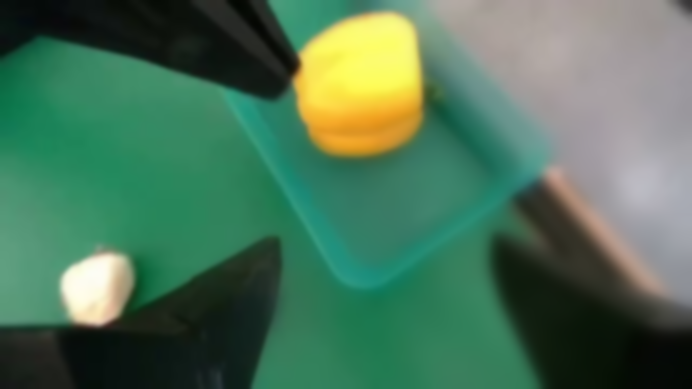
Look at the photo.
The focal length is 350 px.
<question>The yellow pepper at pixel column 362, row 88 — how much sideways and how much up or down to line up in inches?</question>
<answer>left: 0.0 in, up: 1.7 in</answer>
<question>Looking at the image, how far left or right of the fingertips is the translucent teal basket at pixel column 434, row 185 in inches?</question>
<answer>right: 2.1 in</answer>
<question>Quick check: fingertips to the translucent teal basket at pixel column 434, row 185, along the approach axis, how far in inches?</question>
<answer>5.6 in</answer>
